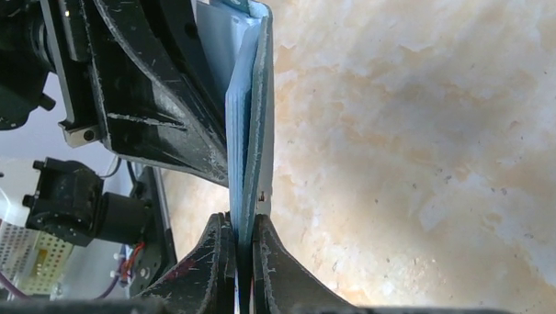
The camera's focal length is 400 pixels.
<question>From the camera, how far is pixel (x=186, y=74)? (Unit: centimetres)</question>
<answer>18.9 cm</answer>
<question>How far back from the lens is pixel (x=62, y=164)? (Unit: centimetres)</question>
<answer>45.4 cm</answer>
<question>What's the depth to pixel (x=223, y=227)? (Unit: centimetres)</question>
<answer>12.3 cm</answer>
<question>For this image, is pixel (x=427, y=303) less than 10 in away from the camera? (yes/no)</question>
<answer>yes</answer>
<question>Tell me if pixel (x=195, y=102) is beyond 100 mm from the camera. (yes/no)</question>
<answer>yes</answer>
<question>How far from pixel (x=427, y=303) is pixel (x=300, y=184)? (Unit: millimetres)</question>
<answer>131 mm</answer>
